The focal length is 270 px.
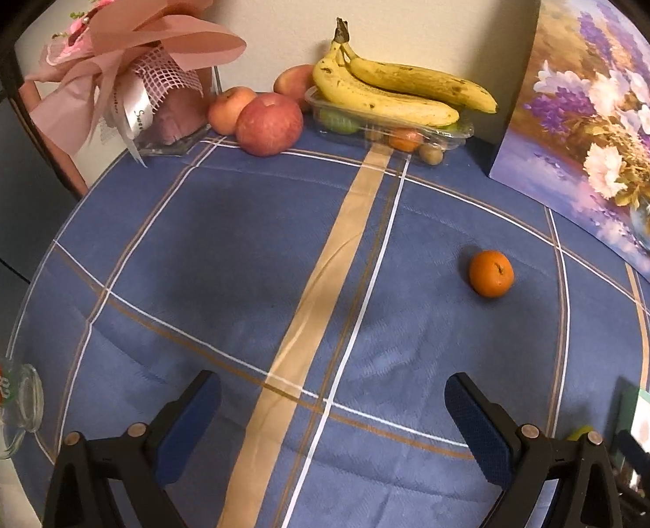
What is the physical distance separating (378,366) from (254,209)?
175 millimetres

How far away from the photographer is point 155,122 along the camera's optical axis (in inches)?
9.99

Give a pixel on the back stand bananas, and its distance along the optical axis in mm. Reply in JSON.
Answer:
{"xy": [392, 88], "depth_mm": 258}

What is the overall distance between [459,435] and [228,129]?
0.39m

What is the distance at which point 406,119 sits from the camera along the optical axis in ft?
0.80

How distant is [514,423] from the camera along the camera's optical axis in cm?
5.9

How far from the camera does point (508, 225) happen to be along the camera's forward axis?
234 mm

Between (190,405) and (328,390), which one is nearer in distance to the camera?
(190,405)

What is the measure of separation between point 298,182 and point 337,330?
15.4 cm

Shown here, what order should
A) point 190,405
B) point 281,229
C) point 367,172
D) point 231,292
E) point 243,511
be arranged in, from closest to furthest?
point 190,405
point 243,511
point 231,292
point 281,229
point 367,172

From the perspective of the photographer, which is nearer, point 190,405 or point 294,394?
point 190,405

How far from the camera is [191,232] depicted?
0.23 meters

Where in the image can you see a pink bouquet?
(121, 69)

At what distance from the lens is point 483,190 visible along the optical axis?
0.854 ft

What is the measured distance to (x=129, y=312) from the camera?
0.632ft

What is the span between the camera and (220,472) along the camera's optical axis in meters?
0.13

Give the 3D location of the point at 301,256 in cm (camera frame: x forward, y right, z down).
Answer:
(21.5, -1.9, -0.6)

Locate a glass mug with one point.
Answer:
(13,406)

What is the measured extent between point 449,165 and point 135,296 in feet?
1.18

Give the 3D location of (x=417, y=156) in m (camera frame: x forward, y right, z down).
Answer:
(0.280, 0.105, -0.126)

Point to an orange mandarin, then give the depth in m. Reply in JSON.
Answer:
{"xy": [491, 273], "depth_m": 0.178}
